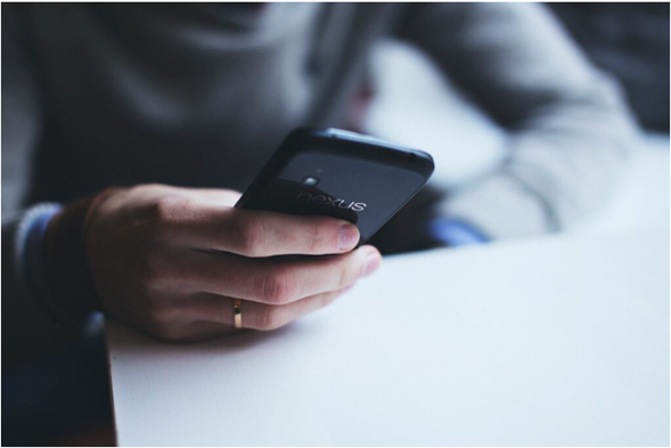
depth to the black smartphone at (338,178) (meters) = 0.328
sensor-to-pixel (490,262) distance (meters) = 0.443
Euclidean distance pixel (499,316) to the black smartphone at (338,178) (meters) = 0.121
